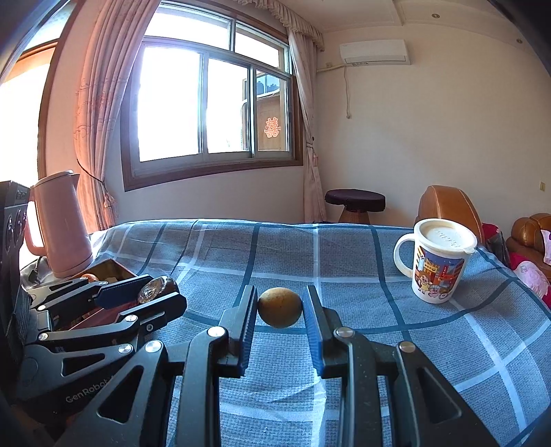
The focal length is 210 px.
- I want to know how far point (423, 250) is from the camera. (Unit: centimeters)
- approx. 22 centimeters
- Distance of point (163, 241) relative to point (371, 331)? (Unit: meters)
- approx. 0.39 meters
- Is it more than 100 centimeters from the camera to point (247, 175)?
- yes
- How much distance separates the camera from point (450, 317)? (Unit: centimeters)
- approx. 19 centimeters
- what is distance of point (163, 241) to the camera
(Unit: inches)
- approx. 15 inches
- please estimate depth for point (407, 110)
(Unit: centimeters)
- approx. 161 centimeters
